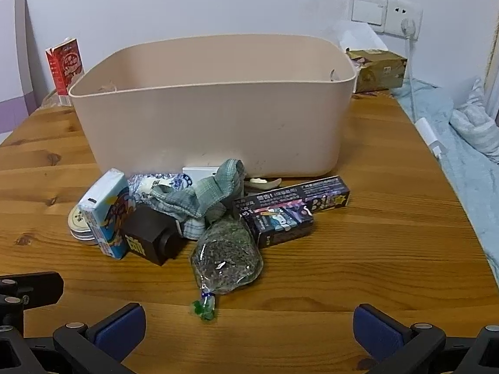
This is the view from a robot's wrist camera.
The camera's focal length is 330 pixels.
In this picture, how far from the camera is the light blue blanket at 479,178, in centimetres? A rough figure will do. 49
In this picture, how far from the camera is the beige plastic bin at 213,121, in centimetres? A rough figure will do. 28
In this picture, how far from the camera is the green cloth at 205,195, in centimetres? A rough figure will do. 24
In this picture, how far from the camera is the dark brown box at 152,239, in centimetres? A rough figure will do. 25
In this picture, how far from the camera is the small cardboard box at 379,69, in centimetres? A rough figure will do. 50
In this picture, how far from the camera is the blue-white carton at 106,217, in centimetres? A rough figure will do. 25
